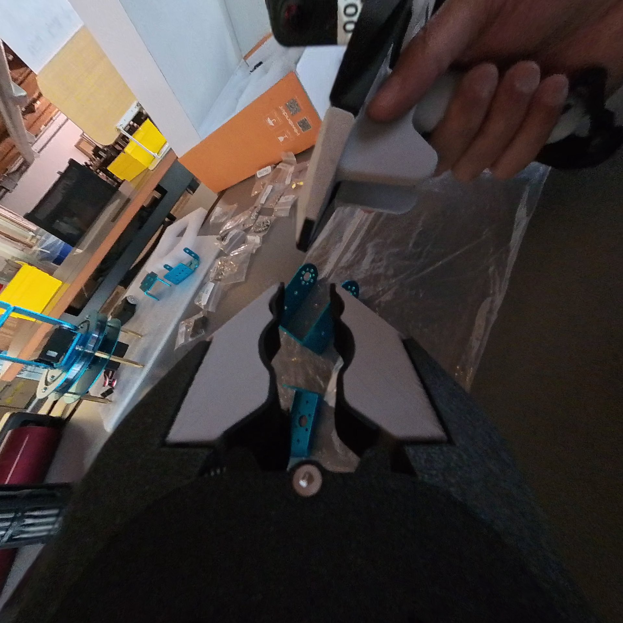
Is the spot at pixel column 332, row 58 less than 0.87 m from the camera?
Yep.
hey which is further back, the spot at pixel column 519, row 248 or the spot at pixel column 592, row 313
The farther one is the spot at pixel column 519, row 248.
What's the camera's distance to the spot at pixel column 274, row 353?
The depth is 0.110 m.
camera distance: the spot at pixel column 141, row 310 less than the spot at pixel column 323, row 407?
Nope.
